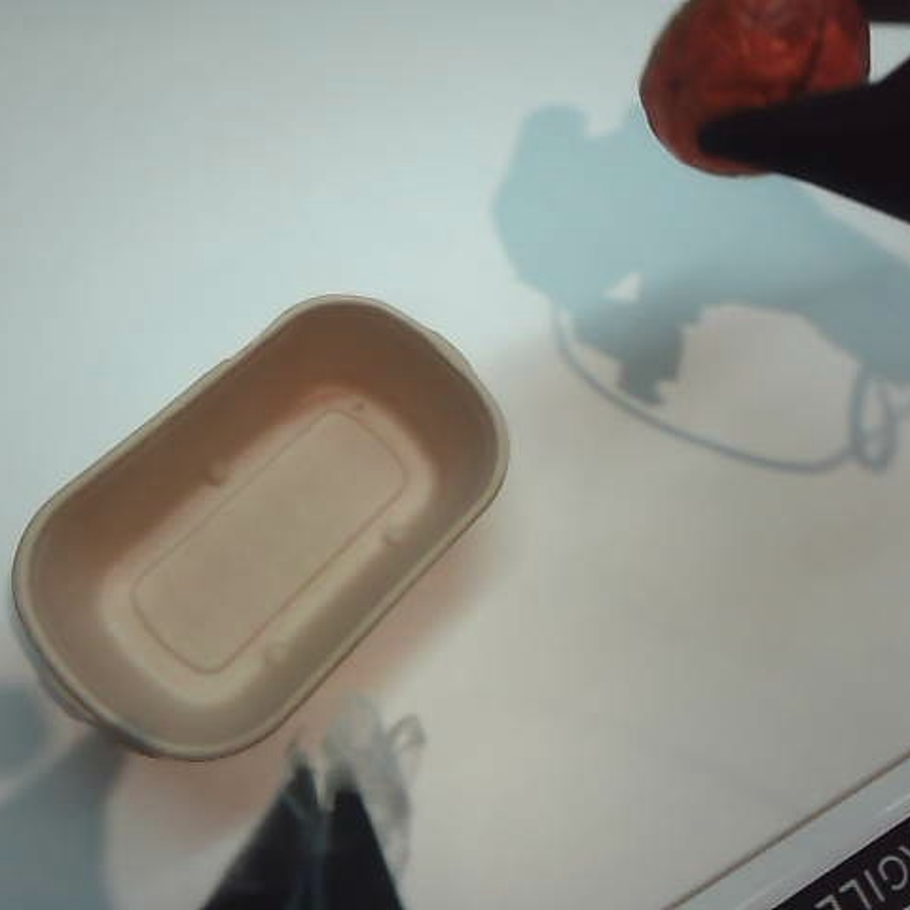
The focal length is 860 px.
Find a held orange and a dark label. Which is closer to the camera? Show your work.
Held orange: pixel (747, 78), depth ≈ 28.3 cm
Dark label: pixel (899, 863), depth ≈ 35.9 cm
Depths: 28.3 < 35.9
Closer to the camera: held orange
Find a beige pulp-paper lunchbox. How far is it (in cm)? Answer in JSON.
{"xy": [48, 541], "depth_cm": 30.5}
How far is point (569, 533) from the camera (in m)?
0.387
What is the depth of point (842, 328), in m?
0.449
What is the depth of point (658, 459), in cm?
40.7
